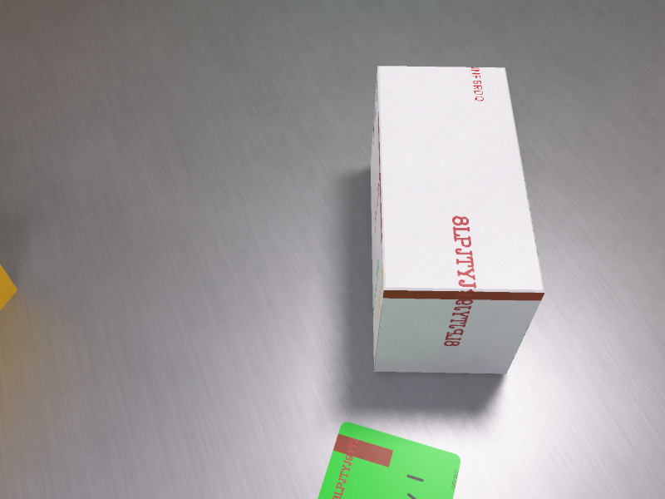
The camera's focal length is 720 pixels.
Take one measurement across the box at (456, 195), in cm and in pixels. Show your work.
True size ≈ 14.4 cm
Endpoints: (454, 68), (460, 373)
Size in pixels = √((460 − 454)² + (373 − 68)²) = 305 px
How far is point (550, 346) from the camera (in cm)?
34.1
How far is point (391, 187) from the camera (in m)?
0.301
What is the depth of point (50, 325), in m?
0.347
